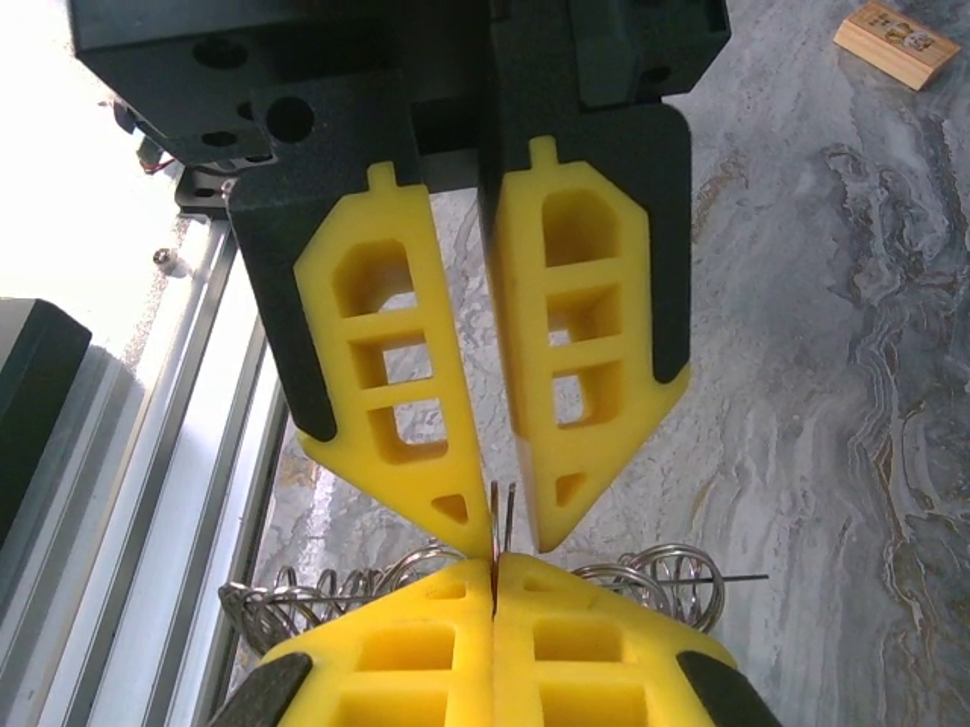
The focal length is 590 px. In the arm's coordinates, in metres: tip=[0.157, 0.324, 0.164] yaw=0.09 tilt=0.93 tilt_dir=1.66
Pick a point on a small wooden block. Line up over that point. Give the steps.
Small wooden block: at (887, 38)
Spot straight below the gripper: (491, 638)
Error right in the image ≈ 0.235 m
Error up in the image ≈ 0.312 m
Image right, in the arm's axes = (cos(yaw), sin(yaw)) = (cos(0.09), sin(0.09)) = (0.996, 0.090)
Image up, in the arm's axes = (-sin(yaw), cos(yaw)) = (-0.090, 0.996)
Move = error right × image right + error up × image up = 0.235 × (0.996, 0.090) + 0.312 × (-0.090, 0.996) = (0.206, 0.332) m
Target = tip + move = (0.157, 0.324) + (0.206, 0.332) = (0.363, 0.656) m
Length of the move = √(0.206² + 0.332²) = 0.391 m
Lined up already (within 0.02 m)? 0.391 ≥ 0.02, so no
